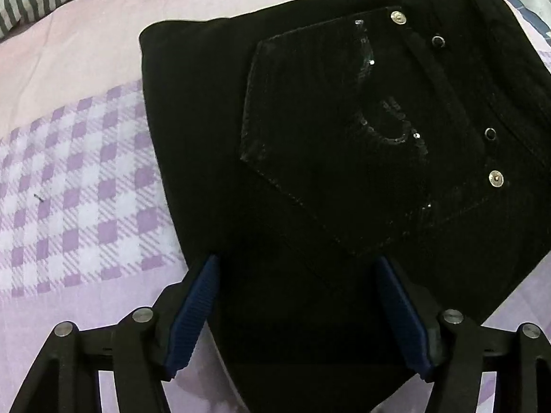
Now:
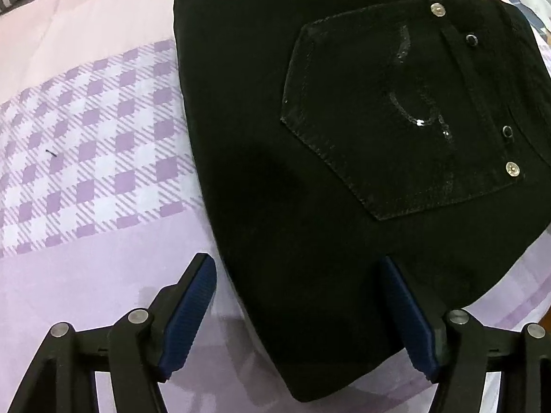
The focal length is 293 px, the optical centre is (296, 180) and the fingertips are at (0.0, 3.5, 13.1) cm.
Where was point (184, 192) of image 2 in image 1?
[164, 245]
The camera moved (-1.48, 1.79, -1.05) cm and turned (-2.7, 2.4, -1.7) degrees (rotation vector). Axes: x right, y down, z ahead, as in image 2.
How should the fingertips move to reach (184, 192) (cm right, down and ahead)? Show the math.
In image 1: (164, 245)
Lens distortion: too large to triangulate
Depth by eye ≈ 14.1 cm
Right of the camera ≈ -5.7 cm
Down from the camera ≈ 0.6 cm
From the fingertips = (right, down, depth) - fingertips = (-5.7, 0.6, 14.1) - (0.0, 3.5, 13.1) = (-5.7, -2.9, 1.0) cm
Between the fingers? no
